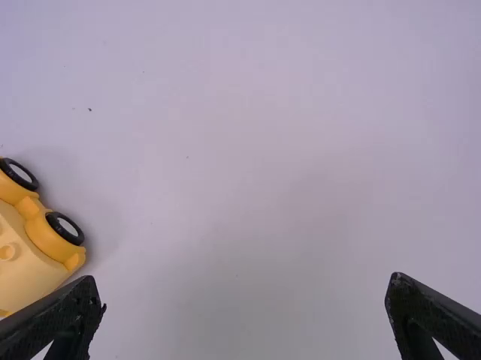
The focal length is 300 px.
### Does reaching the car near [42, 251] mean moving the hand left or right?
left

### The car near [42, 251] is how far from the camera (mm)?
164 mm

